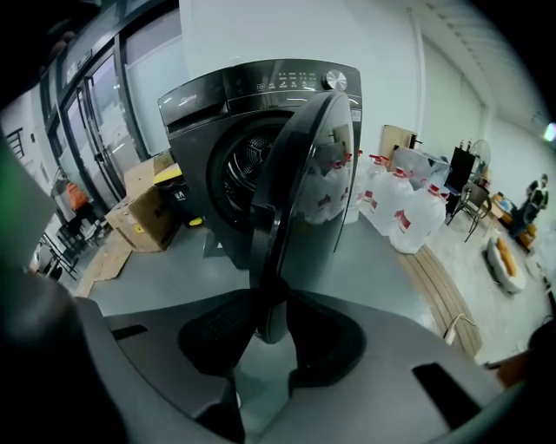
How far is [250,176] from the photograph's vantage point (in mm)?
412

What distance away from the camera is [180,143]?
28.6 cm

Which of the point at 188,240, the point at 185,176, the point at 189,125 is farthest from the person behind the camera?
the point at 188,240

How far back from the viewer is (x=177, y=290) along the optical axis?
25.41 inches

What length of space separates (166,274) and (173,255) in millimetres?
173

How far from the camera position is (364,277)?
0.601m

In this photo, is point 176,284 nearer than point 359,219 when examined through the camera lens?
Yes

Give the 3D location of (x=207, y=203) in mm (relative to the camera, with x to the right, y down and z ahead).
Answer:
(-244, -78, 433)

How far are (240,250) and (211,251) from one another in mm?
369

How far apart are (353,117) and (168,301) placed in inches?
46.91

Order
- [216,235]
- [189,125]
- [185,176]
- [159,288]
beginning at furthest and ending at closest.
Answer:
[159,288]
[216,235]
[185,176]
[189,125]

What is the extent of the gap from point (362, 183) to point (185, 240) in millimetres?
1398

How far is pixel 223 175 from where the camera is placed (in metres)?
0.382

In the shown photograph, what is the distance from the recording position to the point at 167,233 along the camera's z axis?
950 mm

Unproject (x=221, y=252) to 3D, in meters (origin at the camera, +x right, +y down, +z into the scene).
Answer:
(-0.367, 0.187, 0.836)

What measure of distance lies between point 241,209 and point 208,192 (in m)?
0.132

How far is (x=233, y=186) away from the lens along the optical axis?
16.52 inches

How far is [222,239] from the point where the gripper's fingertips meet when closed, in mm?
510

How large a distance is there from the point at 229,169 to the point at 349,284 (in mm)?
744

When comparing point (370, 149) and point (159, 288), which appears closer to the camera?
point (159, 288)

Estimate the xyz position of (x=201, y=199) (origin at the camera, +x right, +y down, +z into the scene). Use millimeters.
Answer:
(-260, -89, 423)

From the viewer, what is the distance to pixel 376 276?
59.2cm

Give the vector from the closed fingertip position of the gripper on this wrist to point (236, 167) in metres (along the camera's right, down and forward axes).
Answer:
(-0.116, -0.234, 0.278)

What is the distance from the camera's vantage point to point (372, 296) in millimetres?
526

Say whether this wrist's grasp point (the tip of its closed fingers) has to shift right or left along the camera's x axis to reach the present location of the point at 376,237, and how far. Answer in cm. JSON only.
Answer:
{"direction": "right", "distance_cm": 70.9}

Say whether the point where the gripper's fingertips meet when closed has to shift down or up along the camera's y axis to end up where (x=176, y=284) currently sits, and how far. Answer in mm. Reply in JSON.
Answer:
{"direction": "down", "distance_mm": 322}

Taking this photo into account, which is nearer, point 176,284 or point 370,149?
point 176,284
